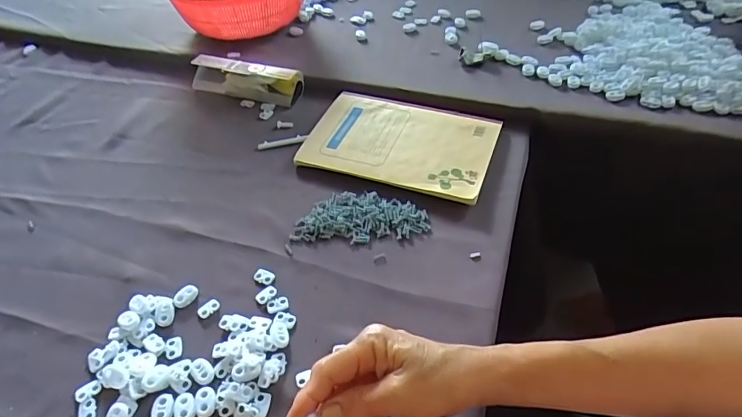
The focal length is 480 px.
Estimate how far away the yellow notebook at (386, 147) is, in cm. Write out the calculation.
Opposite edges: (316, 124), (489, 163)
Actual size ~ 20.5 cm
Size in the image = sqrt((489 - 316)**2 + (163 - 124)**2) = 177 px
Distance = focal length * actual size / size in the image = 480 * 20.5 / 177 = 55.6 cm
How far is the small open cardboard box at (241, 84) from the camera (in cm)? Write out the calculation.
Opposite edges: (191, 63), (304, 82)
Actual size ~ 15.4 cm
Size in the image = sqrt((304 - 191)**2 + (82 - 63)**2) = 115 px
Distance = focal length * actual size / size in the image = 480 * 15.4 / 115 = 64.3 cm
